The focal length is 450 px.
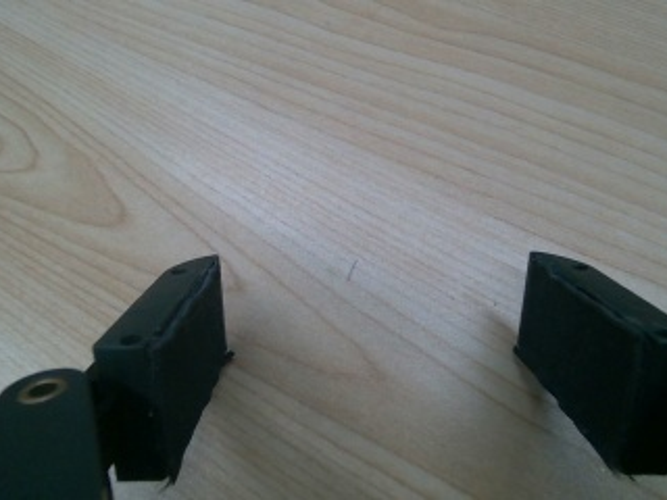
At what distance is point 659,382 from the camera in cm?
6.2

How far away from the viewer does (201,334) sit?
7.8 centimetres

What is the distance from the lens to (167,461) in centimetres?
6.5

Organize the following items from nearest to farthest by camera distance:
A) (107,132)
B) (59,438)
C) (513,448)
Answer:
(59,438) < (513,448) < (107,132)

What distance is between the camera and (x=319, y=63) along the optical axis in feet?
0.516

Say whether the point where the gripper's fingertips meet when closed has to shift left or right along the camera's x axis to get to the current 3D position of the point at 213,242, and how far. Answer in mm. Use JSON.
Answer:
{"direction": "left", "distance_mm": 42}

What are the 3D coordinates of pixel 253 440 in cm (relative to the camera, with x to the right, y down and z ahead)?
(-1.7, 4.2, 9.9)

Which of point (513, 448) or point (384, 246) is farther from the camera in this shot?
point (384, 246)

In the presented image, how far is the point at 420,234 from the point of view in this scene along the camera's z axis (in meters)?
0.125

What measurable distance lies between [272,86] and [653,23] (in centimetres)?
14.3

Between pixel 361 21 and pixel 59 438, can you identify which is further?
pixel 361 21

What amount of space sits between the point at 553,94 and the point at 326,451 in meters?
0.132

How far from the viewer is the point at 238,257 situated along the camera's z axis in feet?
0.396

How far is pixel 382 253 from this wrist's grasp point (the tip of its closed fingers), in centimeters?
1.2

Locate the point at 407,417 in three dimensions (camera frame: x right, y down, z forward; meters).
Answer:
(0.017, 0.038, 0.101)

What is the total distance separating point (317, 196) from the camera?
0.430 ft

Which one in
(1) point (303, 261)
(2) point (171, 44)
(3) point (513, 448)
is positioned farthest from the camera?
(2) point (171, 44)

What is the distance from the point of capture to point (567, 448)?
0.099 metres

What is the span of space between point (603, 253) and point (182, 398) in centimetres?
11.2

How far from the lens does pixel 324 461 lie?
0.313 feet

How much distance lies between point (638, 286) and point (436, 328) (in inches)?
2.19

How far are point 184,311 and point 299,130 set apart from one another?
0.087m

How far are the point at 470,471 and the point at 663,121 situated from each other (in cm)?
12.7

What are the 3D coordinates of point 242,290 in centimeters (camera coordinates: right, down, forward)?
(-2.3, 1.0, 11.6)

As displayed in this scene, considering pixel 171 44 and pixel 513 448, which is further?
pixel 171 44

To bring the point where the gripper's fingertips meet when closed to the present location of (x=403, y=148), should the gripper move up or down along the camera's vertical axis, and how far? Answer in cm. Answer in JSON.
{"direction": "up", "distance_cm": 3.8}

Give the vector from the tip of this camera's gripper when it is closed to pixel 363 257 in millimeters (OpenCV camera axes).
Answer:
(-1, -4, 9)
